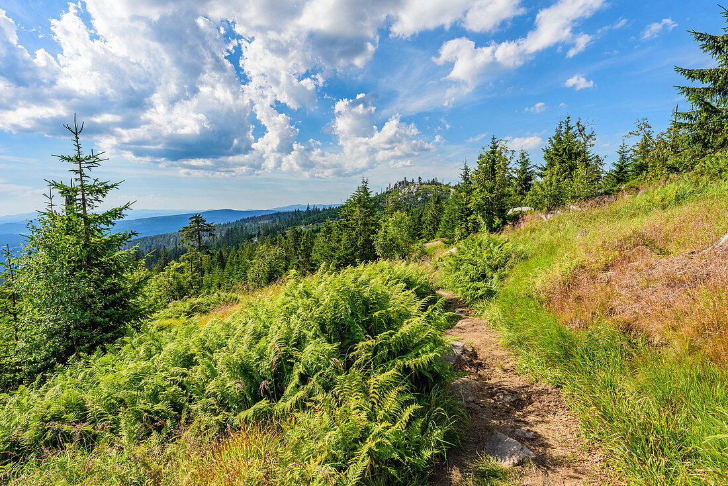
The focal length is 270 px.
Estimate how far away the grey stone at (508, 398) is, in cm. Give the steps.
Endpoints: (496, 397), (517, 399)
Physical size ≈ 31.6 cm
Size in pixels = √((517 - 496)² + (399 - 397)²) = 21 px
Depth = focal length · physical size / size in pixels = 270 · 31.6 / 21 = 406.3 cm
